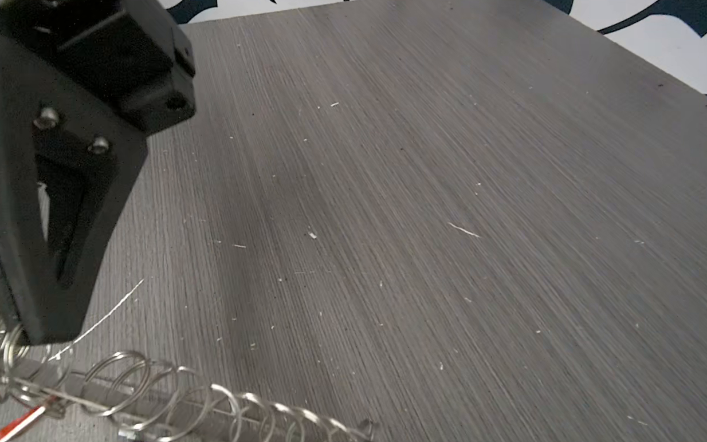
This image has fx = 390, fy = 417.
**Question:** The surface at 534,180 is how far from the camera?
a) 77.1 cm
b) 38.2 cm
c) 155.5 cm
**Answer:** b

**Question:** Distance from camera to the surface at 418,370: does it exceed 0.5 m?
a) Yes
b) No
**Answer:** b

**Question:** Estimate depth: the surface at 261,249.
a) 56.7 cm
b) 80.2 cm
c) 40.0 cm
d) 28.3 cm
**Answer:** d

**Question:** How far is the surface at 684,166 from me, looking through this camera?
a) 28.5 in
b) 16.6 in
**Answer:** b

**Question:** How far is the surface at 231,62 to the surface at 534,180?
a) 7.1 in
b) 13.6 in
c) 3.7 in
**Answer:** b

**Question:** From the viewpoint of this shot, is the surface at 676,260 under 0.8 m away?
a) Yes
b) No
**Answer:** a

